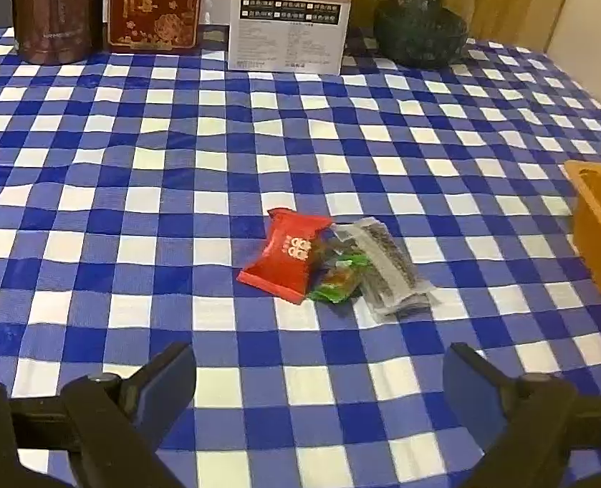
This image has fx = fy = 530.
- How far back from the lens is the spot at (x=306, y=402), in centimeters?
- 31.3 cm from the camera.
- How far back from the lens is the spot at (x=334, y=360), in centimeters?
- 34.0 cm from the camera.
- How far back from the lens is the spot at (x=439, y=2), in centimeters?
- 59.3 cm from the camera.
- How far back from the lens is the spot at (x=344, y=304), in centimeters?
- 37.6 cm from the camera.
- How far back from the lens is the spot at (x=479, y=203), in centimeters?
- 47.7 cm from the camera.
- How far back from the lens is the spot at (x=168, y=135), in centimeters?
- 48.9 cm from the camera.
